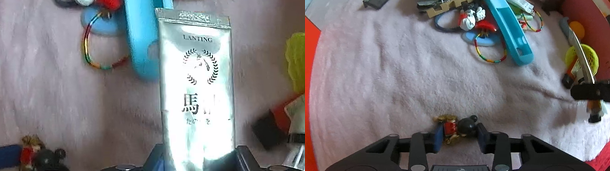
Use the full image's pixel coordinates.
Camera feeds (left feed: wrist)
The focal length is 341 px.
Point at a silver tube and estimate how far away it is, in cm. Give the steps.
Pixel: (198, 93)
Endpoints: (162, 128), (234, 125)
Apparent size = sqrt((234 - 162)**2 + (128 - 125)**2) = 72 px
True size ~ 2.8 cm
Depth = focal length * true size / apparent size = 341 * 2.8 / 72 = 13.3 cm
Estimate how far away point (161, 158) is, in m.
0.123
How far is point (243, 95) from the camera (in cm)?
21.2
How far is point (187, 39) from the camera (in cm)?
13.1
